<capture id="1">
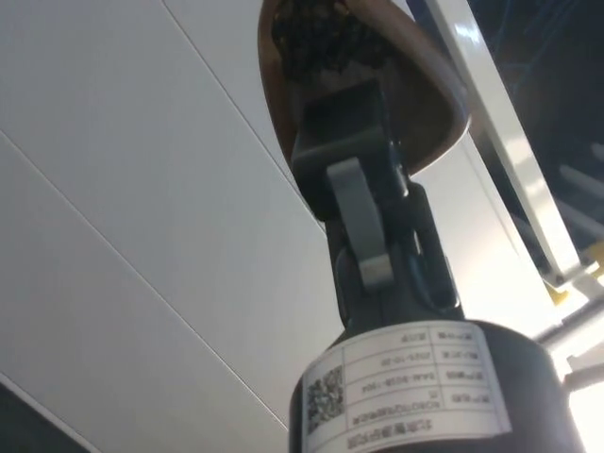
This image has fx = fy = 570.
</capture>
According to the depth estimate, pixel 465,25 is 1.32 m from the camera.
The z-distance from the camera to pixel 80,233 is 1.22 m.
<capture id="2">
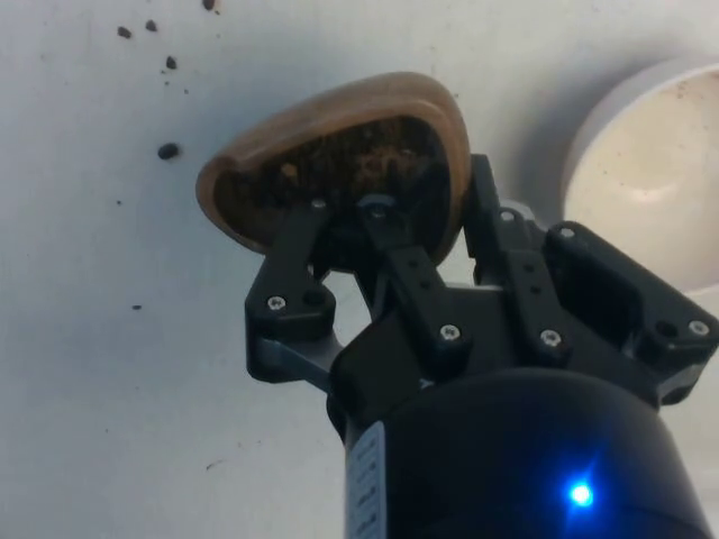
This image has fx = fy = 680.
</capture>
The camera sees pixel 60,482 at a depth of 0.51 m.
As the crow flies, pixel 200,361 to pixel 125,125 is 0.16 m.
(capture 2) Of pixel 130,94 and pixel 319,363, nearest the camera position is pixel 319,363.
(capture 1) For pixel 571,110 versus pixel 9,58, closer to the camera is pixel 9,58.
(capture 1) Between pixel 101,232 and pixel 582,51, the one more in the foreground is pixel 101,232.
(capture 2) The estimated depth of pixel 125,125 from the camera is 0.34 m.
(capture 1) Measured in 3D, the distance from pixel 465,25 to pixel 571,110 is 1.65 m.
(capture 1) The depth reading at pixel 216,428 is 1.40 m.
